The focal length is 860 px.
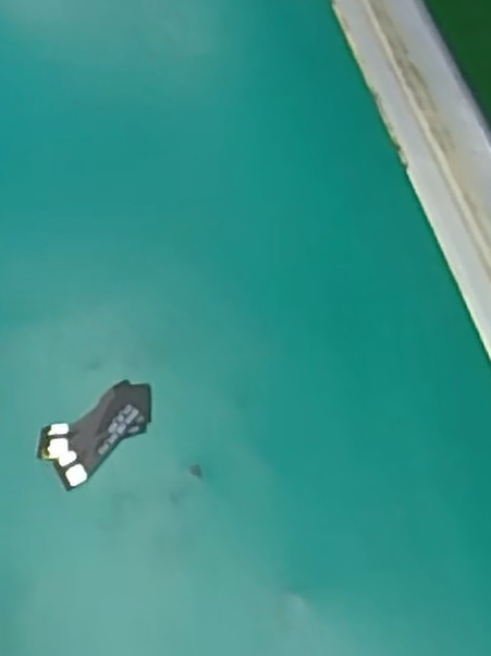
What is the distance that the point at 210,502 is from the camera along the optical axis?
0.872 ft

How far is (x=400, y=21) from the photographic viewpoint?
14.99 inches

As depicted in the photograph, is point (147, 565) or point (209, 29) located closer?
point (147, 565)

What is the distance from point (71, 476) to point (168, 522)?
0.109 feet

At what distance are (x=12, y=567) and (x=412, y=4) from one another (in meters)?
0.293

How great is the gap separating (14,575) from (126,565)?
0.033 metres

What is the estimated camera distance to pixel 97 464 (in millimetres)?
269

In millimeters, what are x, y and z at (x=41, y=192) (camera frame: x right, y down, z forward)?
(-129, -86, 530)

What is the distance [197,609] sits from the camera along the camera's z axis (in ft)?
0.829

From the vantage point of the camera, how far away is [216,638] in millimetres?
252

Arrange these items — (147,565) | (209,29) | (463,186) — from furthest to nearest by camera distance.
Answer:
(209,29)
(463,186)
(147,565)

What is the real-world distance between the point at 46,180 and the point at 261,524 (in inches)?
13.01

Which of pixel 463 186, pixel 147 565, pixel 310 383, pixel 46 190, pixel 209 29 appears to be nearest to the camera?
pixel 147 565

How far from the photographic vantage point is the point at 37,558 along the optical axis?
25.4 cm

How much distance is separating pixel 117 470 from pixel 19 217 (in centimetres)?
30.0

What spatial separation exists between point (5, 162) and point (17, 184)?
16mm

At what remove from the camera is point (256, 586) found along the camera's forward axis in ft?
0.856

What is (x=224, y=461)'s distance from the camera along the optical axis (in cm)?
27.4

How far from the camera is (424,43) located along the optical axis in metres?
0.374

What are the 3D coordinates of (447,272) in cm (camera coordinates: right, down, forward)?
(7.2, -2.0, 31.4)

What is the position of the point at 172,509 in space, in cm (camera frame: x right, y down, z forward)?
(-2.2, 5.4, 26.2)

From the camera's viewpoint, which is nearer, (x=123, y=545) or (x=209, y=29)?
(x=123, y=545)
